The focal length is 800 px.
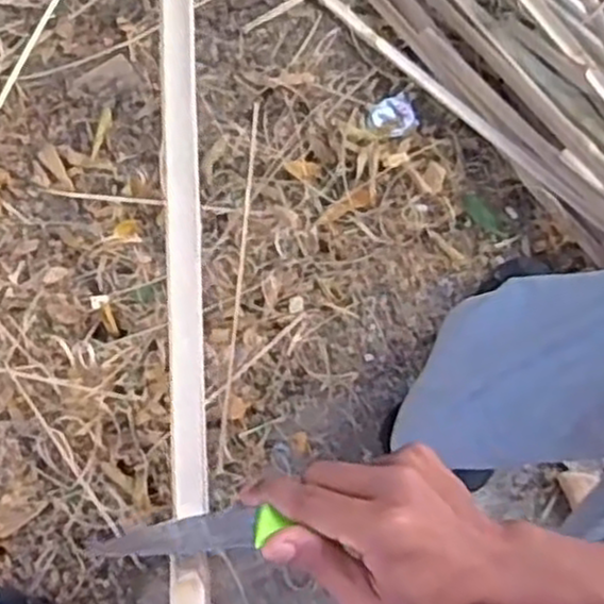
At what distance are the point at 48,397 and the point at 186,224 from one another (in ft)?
1.596

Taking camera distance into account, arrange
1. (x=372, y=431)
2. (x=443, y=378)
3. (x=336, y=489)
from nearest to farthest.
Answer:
1. (x=336, y=489)
2. (x=443, y=378)
3. (x=372, y=431)

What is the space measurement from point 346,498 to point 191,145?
19.7 cm

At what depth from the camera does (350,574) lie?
1.330ft

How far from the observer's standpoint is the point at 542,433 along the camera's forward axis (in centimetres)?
69.1

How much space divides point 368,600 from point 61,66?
2.353ft

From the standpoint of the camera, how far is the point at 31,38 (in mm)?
895

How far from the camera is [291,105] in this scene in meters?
0.906

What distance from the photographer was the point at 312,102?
909 mm

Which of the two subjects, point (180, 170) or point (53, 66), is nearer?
point (180, 170)

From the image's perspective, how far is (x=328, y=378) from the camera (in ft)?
2.851

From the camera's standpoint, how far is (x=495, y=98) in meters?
0.911

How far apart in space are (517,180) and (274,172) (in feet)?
0.915

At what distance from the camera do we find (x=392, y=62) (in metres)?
0.924

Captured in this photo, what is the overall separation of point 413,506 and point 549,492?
49.0 centimetres

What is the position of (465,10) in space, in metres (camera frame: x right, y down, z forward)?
(0.193, -0.345, 0.925)

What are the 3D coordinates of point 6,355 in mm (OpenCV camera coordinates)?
(-309, 56, 838)

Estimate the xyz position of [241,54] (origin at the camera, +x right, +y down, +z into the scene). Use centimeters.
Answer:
(-7.0, -28.9, 91.2)

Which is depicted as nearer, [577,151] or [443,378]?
[443,378]

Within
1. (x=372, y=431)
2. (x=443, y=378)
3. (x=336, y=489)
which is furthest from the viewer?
(x=372, y=431)

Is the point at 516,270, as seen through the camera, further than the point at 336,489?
Yes

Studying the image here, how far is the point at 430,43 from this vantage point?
92.7 centimetres

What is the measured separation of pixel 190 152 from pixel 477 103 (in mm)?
583
